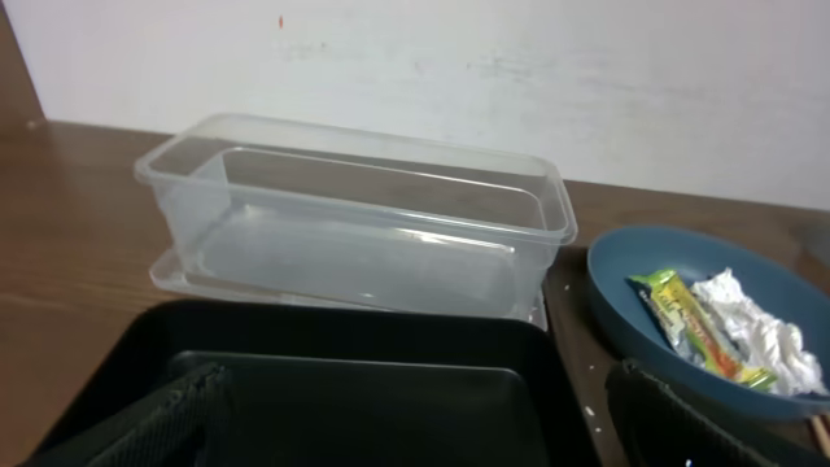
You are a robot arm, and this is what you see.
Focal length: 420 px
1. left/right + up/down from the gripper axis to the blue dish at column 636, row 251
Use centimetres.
Go 21.1 centimetres right and 12.1 centimetres down.
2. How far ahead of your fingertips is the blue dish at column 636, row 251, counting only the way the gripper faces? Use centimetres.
28.7 centimetres in the pointing direction.
